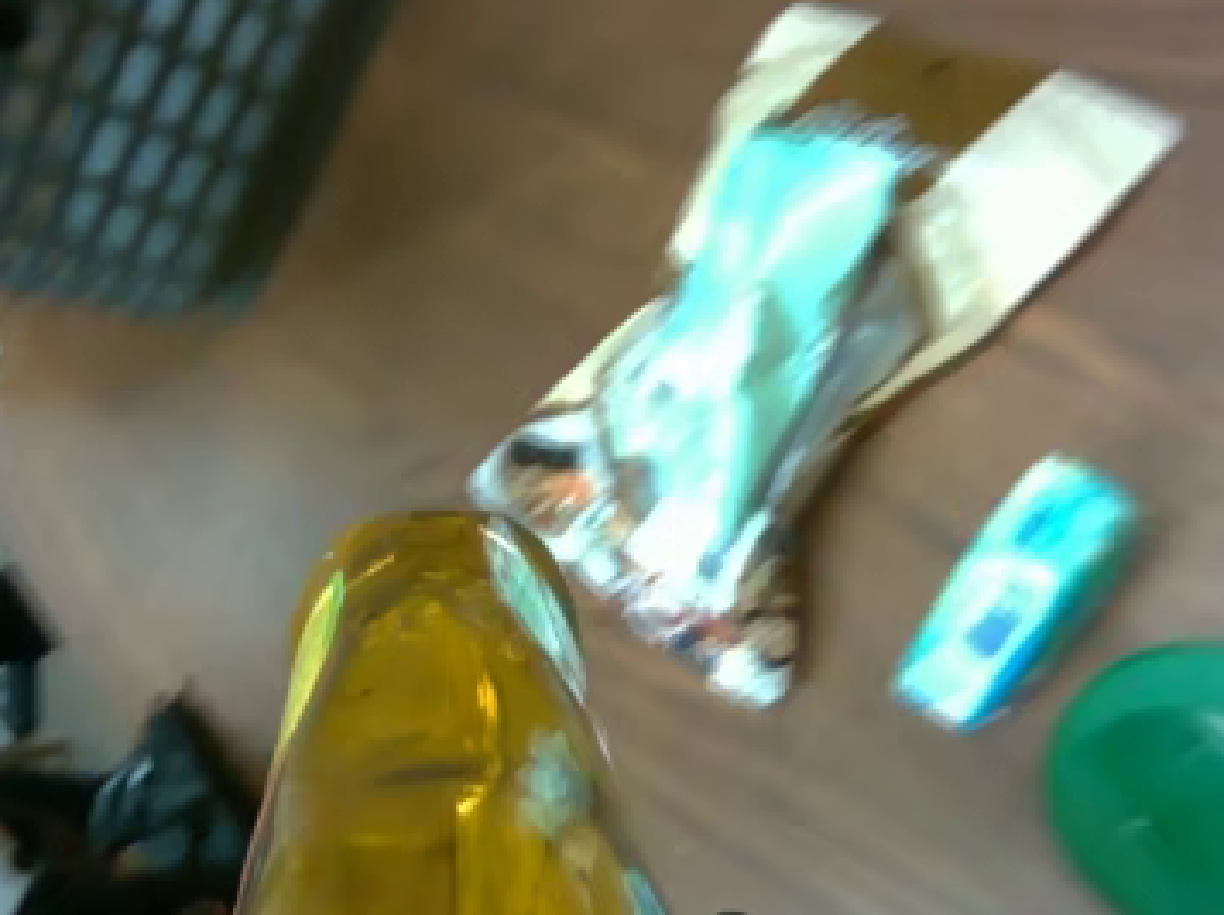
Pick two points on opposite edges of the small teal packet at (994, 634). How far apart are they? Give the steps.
Physical size ≈ 7.6 cm
Opposite edges: (938, 720), (1099, 478)
Size in the image = √((1099 − 938)² + (720 − 478)²) = 291 px
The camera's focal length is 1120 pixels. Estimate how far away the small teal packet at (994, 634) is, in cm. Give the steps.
Distance from the camera = focal length × physical size ÷ size in the image = 1120 × 7.6 ÷ 291 = 29.3 cm
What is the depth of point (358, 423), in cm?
56.5
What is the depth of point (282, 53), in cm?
56.0
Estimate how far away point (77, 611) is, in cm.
73.6
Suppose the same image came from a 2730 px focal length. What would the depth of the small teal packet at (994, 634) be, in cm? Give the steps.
Distance from the camera = focal length × physical size ÷ size in the image = 2730 × 7.6 ÷ 291 = 71.3 cm
